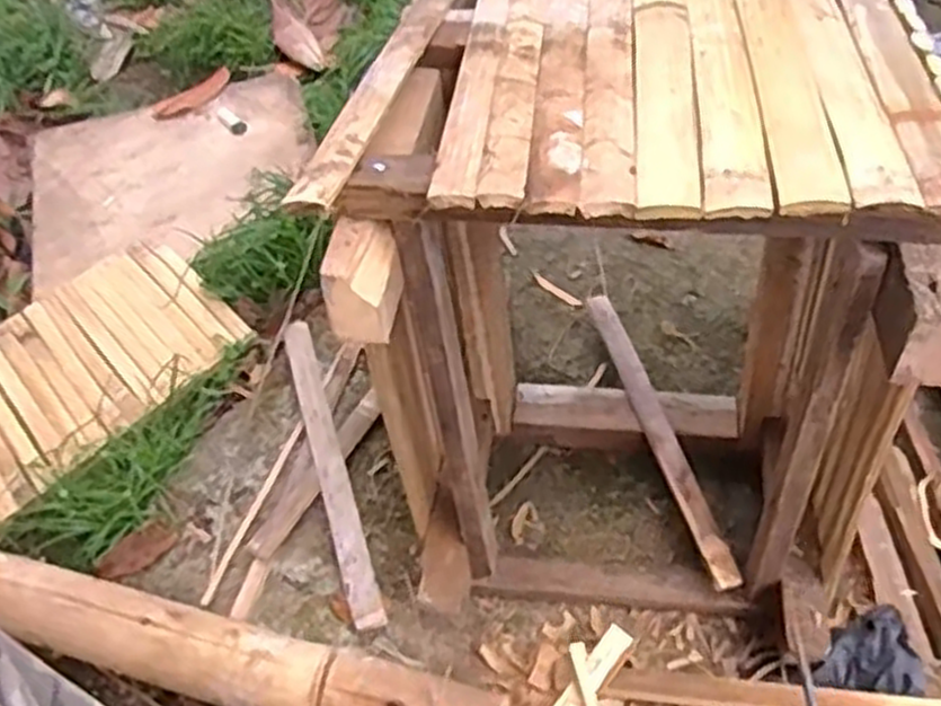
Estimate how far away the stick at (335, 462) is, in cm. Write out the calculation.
Edges: (292, 322), (372, 630)
Physical span ≈ 35.0 cm
Apparent span = sqrt((372 - 292)^2 + (630 - 322)^2) = 318 px
Focal length ≈ 870 px
Depth = focal length * physical span / apparent span = 870 * 35.0 / 318 = 95.8 cm
